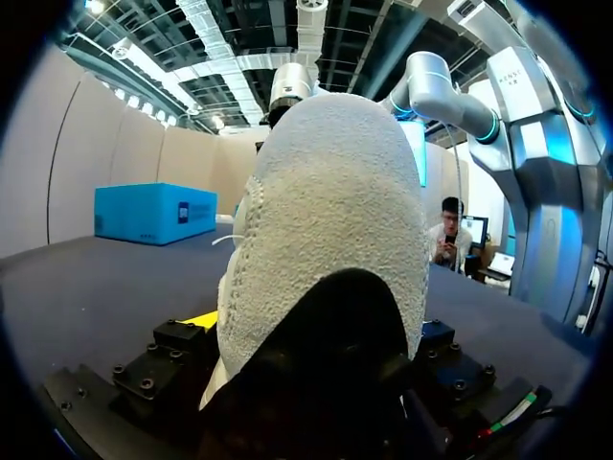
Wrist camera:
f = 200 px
The spot at [174, 302] and the shoe located at [326, 220]: distance (cm)? A rough figure will do. Reply in plain English.
Answer: The distance of the spot at [174, 302] from the shoe located at [326, 220] is about 19 cm.
I'm trying to tell which is farther from the camera, the spot at [160, 153] or the shoe located at [326, 220]. Reply in plain English.
Answer: Between the spot at [160, 153] and the shoe located at [326, 220], the greater distance from the camera belongs to the spot at [160, 153].
Find the depth of the spot at [432, 144]. Use cm. A rough figure will do. Reply in plain English.
Answer: The z-distance from the camera to the spot at [432, 144] is 204 cm.
Along the viewing direction, how far away is the spot at [242, 185] (cm)? A rough figure will do. Reply in plain English.
Answer: The spot at [242, 185] is at a depth of 253 cm.
Can you tell how much farther the camera is from the spot at [260, 105] than from the spot at [287, 72] (cm)? A rough figure will do. Reply in plain English.
Answer: Along the optical axis, the spot at [260, 105] is offset behind the spot at [287, 72] by 411 cm.
